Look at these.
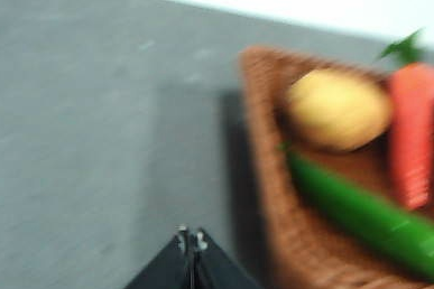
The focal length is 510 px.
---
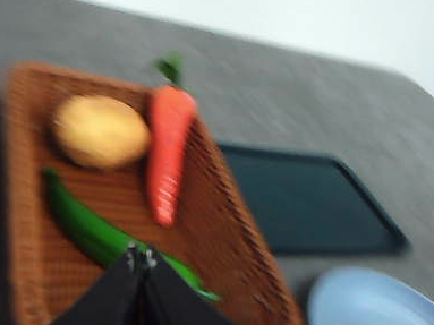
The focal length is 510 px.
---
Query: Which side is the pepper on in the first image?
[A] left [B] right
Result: [B] right
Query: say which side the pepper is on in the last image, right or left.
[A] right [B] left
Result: [B] left
